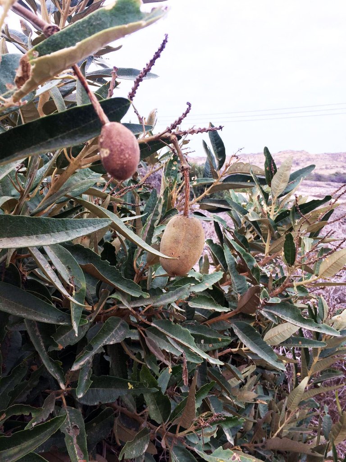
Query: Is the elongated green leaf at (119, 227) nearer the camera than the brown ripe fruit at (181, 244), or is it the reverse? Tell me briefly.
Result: The elongated green leaf.
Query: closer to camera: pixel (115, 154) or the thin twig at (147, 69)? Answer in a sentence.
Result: I'd say pixel (115, 154).
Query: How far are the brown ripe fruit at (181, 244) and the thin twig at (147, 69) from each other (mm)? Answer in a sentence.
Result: That's roughly 147 mm.
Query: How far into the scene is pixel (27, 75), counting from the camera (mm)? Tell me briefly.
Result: Estimated at 242 mm.
